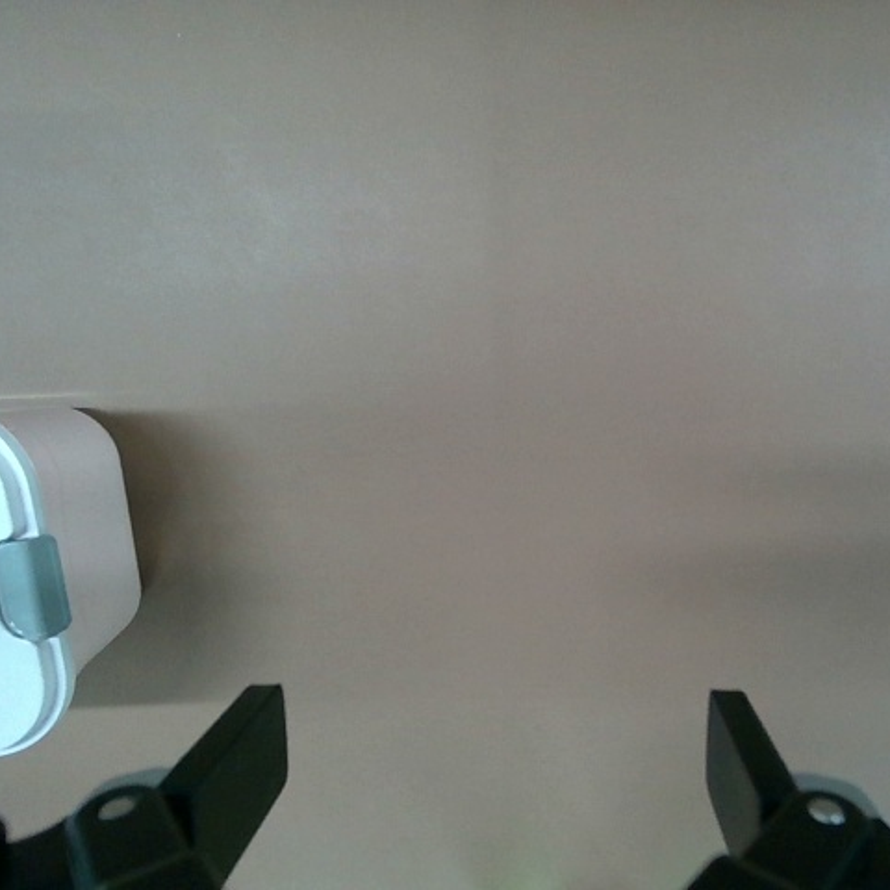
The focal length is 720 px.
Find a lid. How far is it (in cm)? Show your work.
Pixel: (13, 666)
Opposite edges: (14, 440), (14, 751)
Span in the image = 751 - 440 = 311 px
True span ≈ 20.6 cm
Distance from the camera = focal length × true span / span in the image = 720 × 20.6 / 311 = 47.7 cm
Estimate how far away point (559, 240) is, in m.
0.550
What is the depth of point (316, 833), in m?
0.643
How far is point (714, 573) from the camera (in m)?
0.597
